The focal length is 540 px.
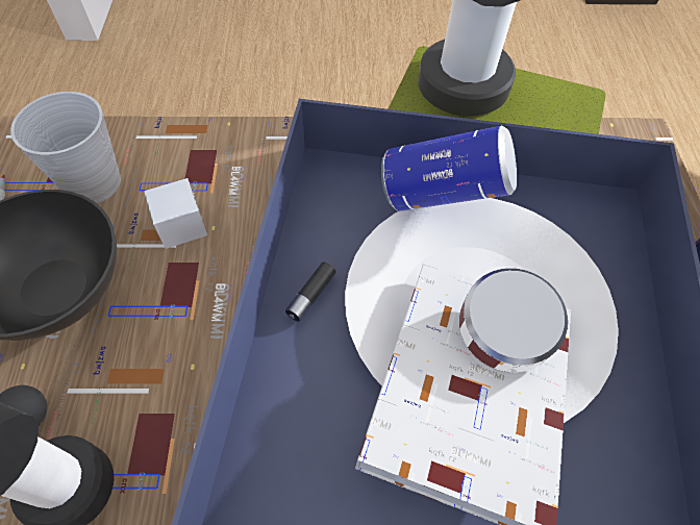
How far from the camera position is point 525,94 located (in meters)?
0.72

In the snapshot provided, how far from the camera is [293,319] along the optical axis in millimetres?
537

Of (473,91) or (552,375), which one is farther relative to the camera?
(473,91)

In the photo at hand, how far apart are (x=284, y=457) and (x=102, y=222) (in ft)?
0.97

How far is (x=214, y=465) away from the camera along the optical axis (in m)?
0.45

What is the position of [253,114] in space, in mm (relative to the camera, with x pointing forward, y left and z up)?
(1995, 355, 547)

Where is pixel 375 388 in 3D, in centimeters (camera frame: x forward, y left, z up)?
(50.3, -2.3, -11.6)

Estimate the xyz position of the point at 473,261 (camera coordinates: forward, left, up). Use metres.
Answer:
(0.574, -0.129, 0.001)

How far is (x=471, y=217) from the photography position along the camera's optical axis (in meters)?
0.59

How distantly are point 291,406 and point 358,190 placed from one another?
0.856 ft

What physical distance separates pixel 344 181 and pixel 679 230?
0.35 m

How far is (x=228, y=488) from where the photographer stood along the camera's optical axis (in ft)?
1.49

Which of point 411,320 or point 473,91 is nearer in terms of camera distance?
point 411,320

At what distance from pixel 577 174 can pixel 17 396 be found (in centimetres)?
60.9

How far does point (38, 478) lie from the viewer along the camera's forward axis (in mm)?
368

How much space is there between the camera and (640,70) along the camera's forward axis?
2.16m

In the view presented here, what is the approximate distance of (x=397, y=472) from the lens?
39.9 centimetres

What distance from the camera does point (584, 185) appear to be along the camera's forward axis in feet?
2.09

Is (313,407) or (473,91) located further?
(473,91)

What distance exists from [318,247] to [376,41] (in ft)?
6.16

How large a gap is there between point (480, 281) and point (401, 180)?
13.4 centimetres
